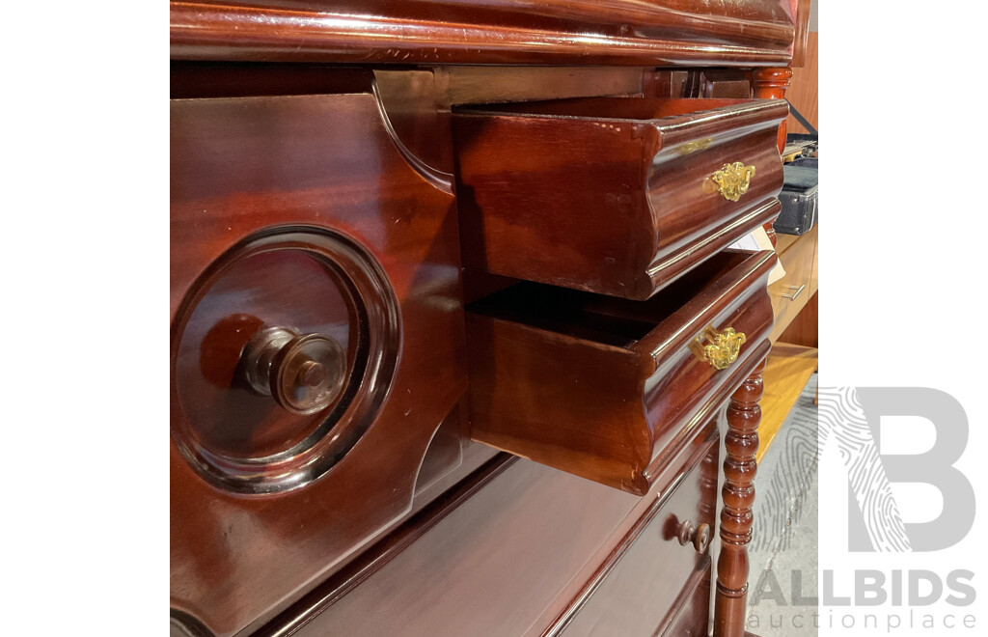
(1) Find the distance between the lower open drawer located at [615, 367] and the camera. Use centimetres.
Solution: roughly 80 centimetres
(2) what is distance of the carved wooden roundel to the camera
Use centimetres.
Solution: roughly 64 centimetres
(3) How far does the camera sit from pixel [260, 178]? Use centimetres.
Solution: roughly 62 centimetres
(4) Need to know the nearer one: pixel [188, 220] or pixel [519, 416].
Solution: pixel [188, 220]
